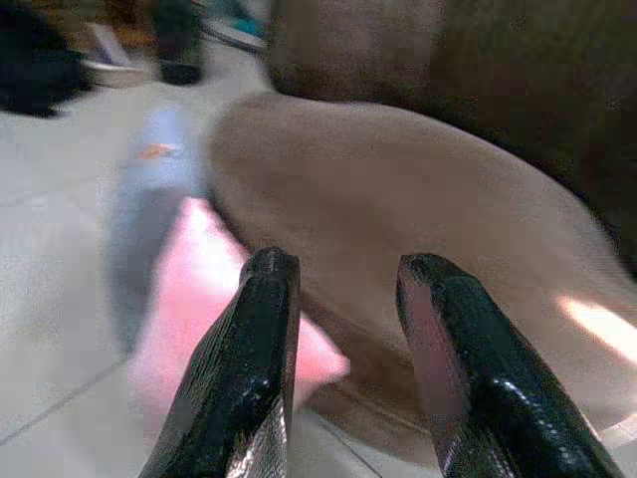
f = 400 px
When you look at this picture and think about how far things are from the camera, which would you say is nearer, the spot at column 540, row 324 or the spot at column 150, row 231?
=> The spot at column 540, row 324 is closest.
Tell me which of the spot at column 521, row 344 and the spot at column 374, row 358 is more distant from the lens.
=> the spot at column 374, row 358
From where this photo was taken, how far away is the spot at column 198, row 248?
=> It's about 46.9 centimeters away.
